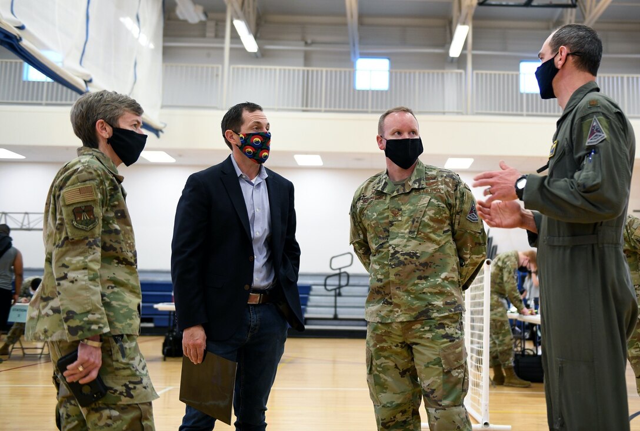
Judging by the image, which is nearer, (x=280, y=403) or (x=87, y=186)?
(x=87, y=186)

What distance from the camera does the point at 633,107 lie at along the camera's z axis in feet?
42.7

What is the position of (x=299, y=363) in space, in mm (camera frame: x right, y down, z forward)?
(-316, 2232, 8492)

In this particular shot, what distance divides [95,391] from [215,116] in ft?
35.6

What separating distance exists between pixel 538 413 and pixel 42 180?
1358 cm

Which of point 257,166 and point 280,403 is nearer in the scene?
point 257,166

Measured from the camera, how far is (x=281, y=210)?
292 cm

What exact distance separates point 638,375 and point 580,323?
10.8 feet

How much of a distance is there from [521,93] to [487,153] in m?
4.42

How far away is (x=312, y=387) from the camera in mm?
6426

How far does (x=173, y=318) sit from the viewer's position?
36.8 feet

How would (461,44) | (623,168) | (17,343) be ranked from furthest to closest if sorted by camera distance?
(461,44) > (17,343) > (623,168)

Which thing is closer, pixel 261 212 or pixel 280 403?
pixel 261 212

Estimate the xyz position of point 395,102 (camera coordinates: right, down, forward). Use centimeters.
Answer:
(200, -300, 1484)

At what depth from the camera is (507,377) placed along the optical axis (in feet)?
23.6

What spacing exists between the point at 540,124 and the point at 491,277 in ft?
19.7

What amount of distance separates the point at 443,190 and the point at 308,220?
12.0 metres

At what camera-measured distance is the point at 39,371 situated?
7.20 meters

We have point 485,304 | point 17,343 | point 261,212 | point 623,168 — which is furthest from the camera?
point 17,343

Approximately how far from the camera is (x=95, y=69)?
8703mm

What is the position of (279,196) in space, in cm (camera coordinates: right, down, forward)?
(-21, -10, 295)

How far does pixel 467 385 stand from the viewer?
8.35ft

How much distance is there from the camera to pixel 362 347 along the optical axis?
10.8 m
